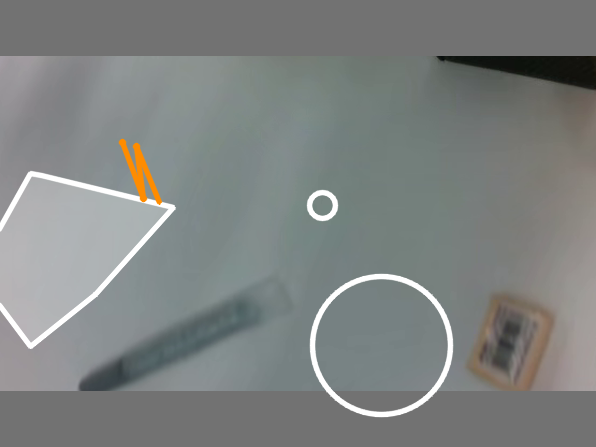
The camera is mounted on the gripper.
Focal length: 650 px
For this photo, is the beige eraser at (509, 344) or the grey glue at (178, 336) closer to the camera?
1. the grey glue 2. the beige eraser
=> 2
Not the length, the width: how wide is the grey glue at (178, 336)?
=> 0.019 m
